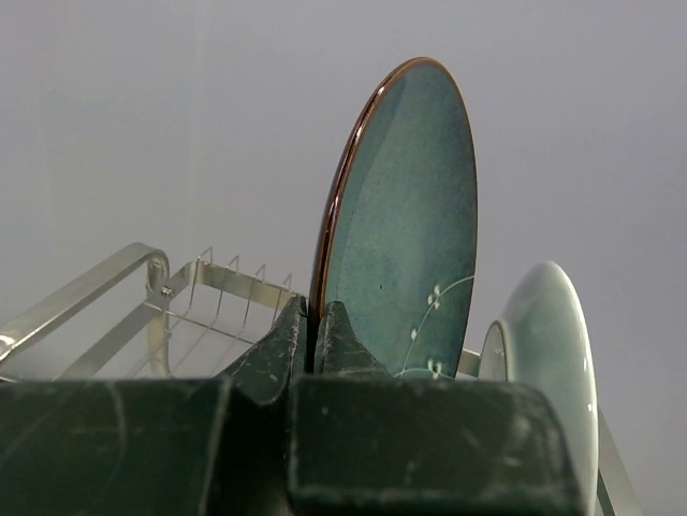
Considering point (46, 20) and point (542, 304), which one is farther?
point (46, 20)

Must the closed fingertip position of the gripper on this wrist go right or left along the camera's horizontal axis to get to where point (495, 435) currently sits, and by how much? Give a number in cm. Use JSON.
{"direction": "right", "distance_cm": 1.7}

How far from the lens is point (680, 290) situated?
45.3cm

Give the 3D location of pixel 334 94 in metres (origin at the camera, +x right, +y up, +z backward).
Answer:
(-0.001, 0.171, -0.428)

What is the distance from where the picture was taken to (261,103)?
44.4 cm

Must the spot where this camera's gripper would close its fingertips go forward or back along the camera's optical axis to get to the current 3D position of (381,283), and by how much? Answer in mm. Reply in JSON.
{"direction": "forward", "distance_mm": 58}

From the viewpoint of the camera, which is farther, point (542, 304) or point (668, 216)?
point (668, 216)

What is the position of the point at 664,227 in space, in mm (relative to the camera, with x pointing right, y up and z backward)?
(337, 36, -426)

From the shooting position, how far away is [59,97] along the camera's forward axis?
0.475 meters

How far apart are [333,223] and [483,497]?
117 mm

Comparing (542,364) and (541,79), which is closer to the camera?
(542,364)

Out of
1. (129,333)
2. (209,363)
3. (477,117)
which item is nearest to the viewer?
(129,333)

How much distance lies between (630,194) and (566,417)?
1.582 ft

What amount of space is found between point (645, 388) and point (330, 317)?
0.570 metres

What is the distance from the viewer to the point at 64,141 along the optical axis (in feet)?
1.633

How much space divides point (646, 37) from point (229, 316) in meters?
0.541

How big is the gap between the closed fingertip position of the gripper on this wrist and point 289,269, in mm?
386

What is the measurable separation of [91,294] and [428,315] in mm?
236

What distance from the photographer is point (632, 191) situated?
1.368 ft

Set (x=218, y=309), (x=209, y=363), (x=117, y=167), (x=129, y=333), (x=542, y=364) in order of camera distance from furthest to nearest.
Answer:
(x=209, y=363)
(x=218, y=309)
(x=117, y=167)
(x=129, y=333)
(x=542, y=364)

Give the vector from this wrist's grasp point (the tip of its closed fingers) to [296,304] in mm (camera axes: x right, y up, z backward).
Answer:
(-7, 3, 15)

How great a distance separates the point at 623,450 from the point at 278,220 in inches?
21.99

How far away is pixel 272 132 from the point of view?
0.457 meters

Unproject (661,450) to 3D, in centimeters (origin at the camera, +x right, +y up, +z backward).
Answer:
(43.7, -25.3, -55.9)

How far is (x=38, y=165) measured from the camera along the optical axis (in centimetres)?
51.7

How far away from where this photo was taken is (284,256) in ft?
1.720

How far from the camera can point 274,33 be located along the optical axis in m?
0.411
